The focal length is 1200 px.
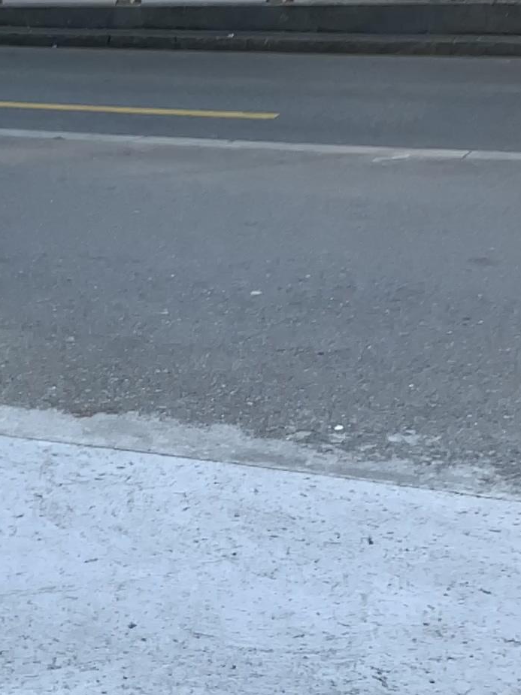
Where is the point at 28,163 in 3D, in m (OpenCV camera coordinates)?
(-0.81, -0.64, 4.25)

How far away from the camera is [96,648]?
1.27 m

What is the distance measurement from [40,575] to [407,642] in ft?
1.47

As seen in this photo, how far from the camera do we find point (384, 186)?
3840 millimetres

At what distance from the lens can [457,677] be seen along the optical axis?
3.98 feet

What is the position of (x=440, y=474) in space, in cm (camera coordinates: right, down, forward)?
(26, 18, 172)

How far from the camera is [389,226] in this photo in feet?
10.8

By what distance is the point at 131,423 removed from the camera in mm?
1890

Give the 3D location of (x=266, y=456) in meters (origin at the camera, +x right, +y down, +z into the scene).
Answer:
(0.01, 0.16, 1.77)

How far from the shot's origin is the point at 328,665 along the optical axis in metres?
1.23

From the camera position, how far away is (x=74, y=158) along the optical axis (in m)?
4.38

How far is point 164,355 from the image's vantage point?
224cm

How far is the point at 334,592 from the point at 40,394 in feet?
2.70

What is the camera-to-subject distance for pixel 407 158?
4.34 metres
